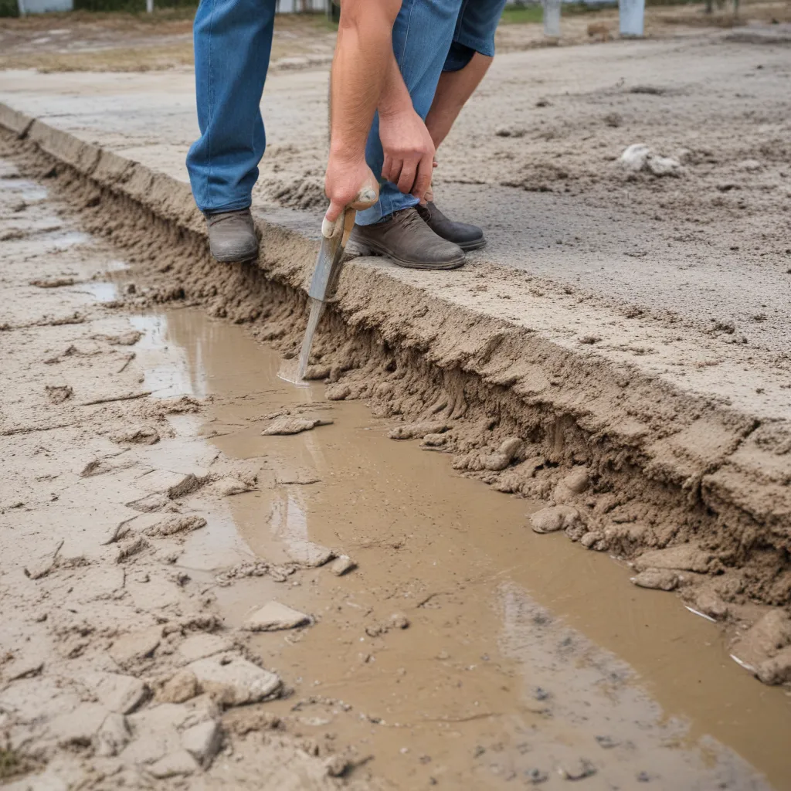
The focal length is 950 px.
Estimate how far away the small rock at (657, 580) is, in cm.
172.3
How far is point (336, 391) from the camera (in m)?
2.596
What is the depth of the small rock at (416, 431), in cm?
235.4
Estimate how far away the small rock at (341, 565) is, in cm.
177.5
